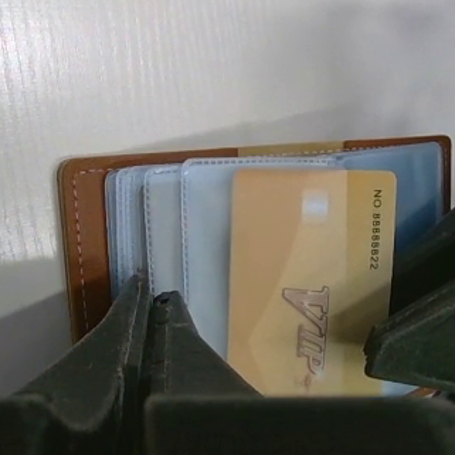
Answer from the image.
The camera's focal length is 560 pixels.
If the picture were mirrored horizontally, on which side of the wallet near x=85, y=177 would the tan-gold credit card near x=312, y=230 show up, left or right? left
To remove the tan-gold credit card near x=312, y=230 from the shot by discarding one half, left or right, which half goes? right
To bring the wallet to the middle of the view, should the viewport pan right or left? left
